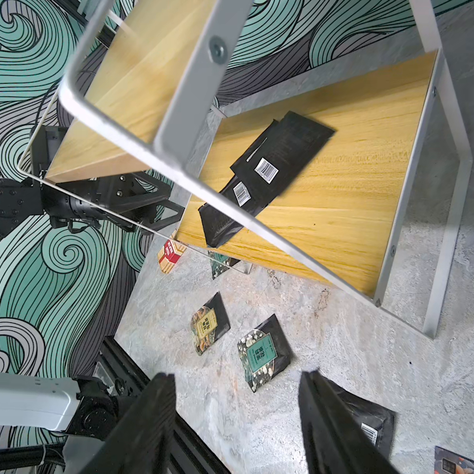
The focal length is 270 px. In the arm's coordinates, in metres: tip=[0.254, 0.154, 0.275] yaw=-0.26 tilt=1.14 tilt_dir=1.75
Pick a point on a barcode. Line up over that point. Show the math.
Barcode: at (265, 170)
Going straight down, the gripper lands at: (413, 390)
Offset right in the picture ≈ -0.051 m
Offset up in the picture ≈ 0.195 m
Picture right, in the arm's axes = (cos(yaw), sin(yaw)) = (cos(-0.26), sin(-0.26)) = (0.966, -0.257)
Picture up, in the arm's axes = (-sin(yaw), cos(yaw)) = (0.257, 0.966)
Move = offset right × picture right + offset up × picture up = -0.051 × (0.966, -0.257) + 0.195 × (0.257, 0.966) = (0.001, 0.201) m
Goal = tip + move = (0.254, 0.154) + (0.001, 0.201) = (0.255, 0.355) m
Distance to move = √(0.001² + 0.201²) = 0.201 m
Lined up before moving (within 0.02 m)? 0.201 ≥ 0.02, so no
